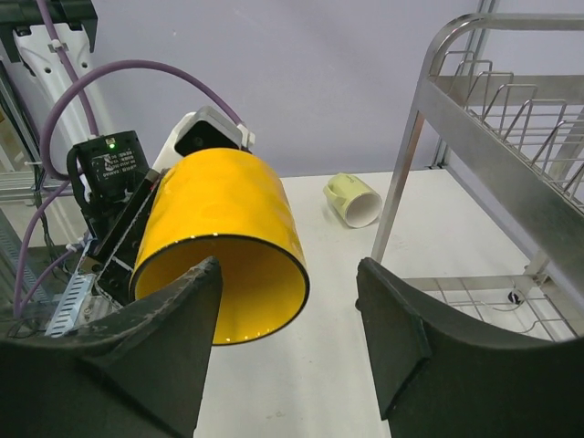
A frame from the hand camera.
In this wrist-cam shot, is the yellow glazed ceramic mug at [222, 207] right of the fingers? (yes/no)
no

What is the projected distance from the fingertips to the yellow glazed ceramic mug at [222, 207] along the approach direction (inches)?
about 1 inch

